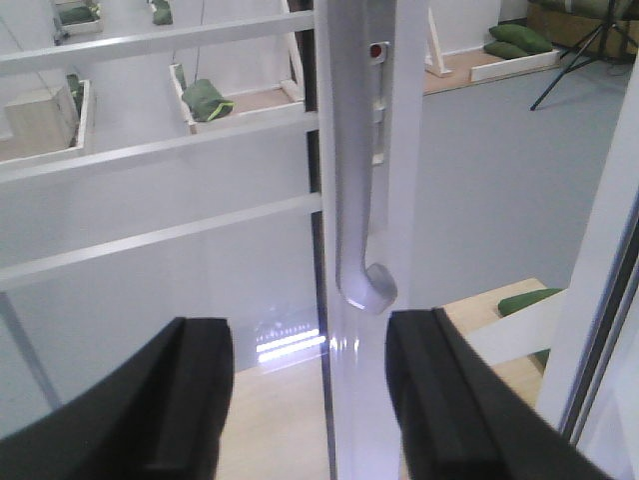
Question: is pixel [367, 458] nearer to camera compared to pixel [55, 420]
Answer: No.

Question: How far from the camera would you say pixel [336, 336] is, in millimeters?
Answer: ~469 mm.

Question: Roughly how far is pixel [367, 458] from pixel [547, 149] in the actual scene, in millimeters?
Answer: ~1991 mm.

